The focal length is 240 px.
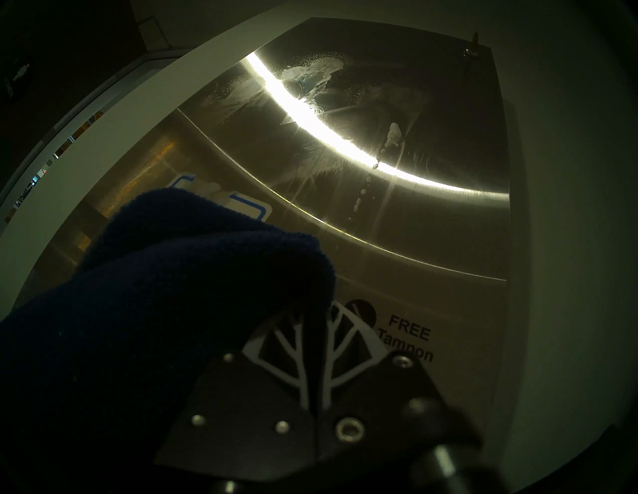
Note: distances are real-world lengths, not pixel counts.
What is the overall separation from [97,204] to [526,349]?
34.3 cm

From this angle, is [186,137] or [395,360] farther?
[186,137]

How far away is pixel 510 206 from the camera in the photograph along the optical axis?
0.453 ft

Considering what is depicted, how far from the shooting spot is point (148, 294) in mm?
71

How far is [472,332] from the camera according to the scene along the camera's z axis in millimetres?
104

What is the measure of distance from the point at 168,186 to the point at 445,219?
0.616ft

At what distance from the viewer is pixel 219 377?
65mm

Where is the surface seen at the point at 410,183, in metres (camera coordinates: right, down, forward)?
(0.061, -0.039, 0.152)

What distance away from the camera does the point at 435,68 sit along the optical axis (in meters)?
0.238

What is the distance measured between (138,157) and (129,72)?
196.0 cm

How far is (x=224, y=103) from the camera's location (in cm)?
22.0

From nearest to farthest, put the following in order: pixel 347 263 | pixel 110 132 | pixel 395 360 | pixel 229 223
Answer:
1. pixel 395 360
2. pixel 229 223
3. pixel 347 263
4. pixel 110 132

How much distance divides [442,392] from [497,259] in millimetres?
76

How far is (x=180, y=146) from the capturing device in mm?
192

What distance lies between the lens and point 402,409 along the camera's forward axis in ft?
0.177

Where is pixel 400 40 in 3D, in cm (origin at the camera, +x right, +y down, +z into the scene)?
(11.6, -27.6, 28.4)

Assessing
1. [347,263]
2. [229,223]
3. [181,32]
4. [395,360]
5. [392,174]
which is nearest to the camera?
[395,360]

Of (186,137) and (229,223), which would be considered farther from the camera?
(186,137)

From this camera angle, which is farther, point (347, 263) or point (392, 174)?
point (392, 174)

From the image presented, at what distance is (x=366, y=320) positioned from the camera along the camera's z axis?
112 mm

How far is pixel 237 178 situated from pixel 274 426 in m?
0.151

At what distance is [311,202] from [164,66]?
2105mm

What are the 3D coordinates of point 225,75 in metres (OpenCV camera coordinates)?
(-0.103, -0.194, 0.254)
